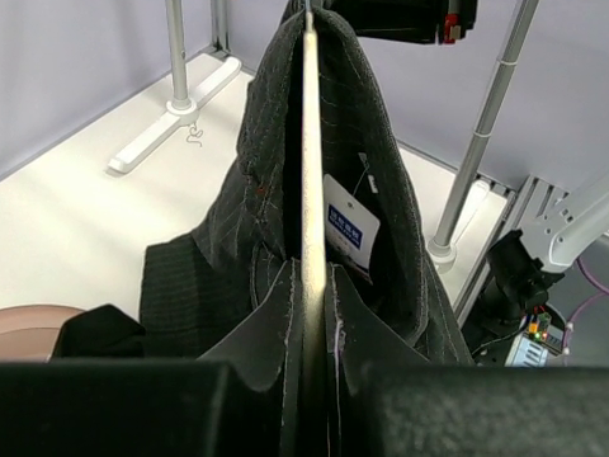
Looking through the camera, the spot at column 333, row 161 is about 23cm away.
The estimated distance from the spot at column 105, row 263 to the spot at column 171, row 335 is 16cm.
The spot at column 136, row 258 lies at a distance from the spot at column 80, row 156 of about 24cm.
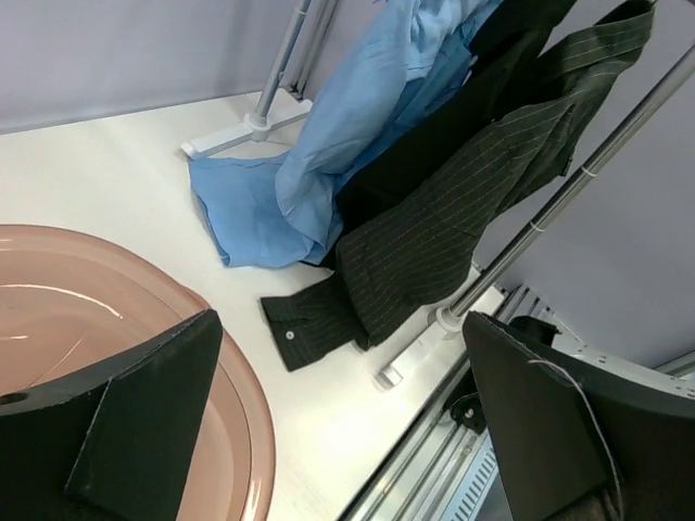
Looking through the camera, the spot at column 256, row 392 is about 43cm away.
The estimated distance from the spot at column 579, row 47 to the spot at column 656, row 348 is 68cm.
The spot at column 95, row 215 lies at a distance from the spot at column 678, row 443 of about 69cm.
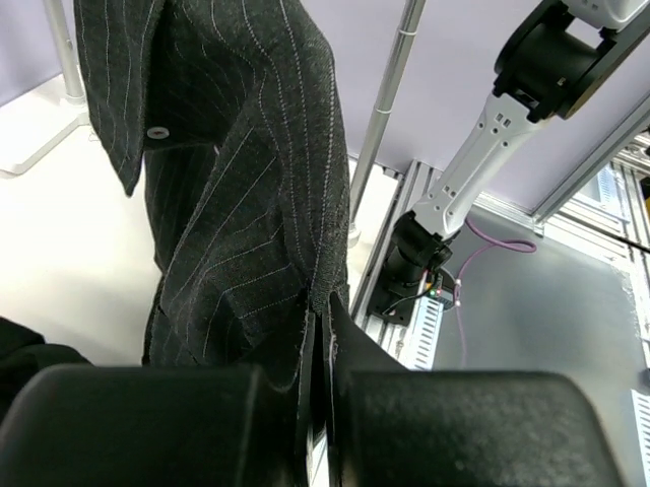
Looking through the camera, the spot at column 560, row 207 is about 81cm away.
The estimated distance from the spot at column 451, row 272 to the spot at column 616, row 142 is 36cm.
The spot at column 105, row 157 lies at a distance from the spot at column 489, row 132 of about 62cm.
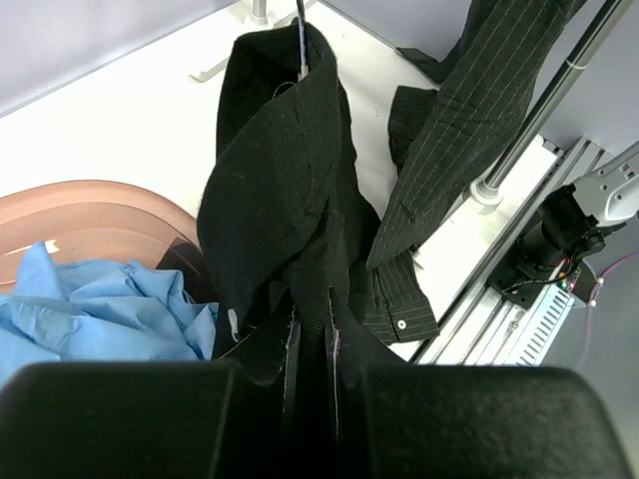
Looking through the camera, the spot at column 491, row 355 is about 52cm away.
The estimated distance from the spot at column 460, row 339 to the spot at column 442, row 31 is 62cm.
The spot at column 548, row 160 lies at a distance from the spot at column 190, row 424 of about 82cm.
